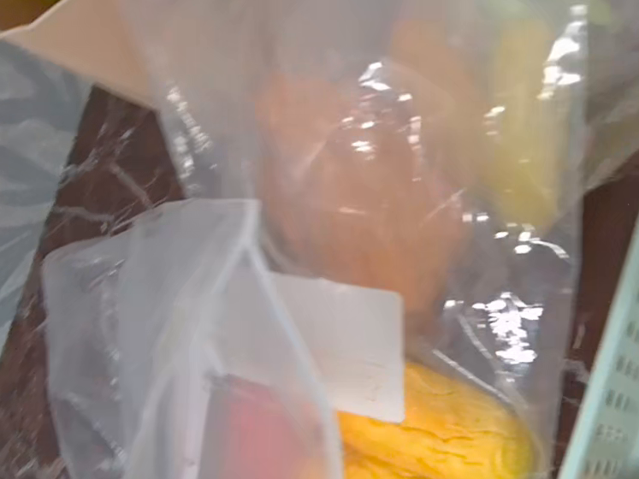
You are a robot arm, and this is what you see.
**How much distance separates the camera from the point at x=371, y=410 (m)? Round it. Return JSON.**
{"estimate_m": 0.24}

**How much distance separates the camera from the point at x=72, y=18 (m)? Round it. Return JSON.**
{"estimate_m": 0.36}

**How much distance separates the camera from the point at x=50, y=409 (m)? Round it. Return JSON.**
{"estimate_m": 0.59}

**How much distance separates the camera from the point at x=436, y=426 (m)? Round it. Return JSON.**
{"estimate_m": 0.25}

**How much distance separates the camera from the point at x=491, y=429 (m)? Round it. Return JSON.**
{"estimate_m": 0.24}

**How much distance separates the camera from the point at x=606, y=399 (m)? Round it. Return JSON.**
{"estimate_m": 0.22}

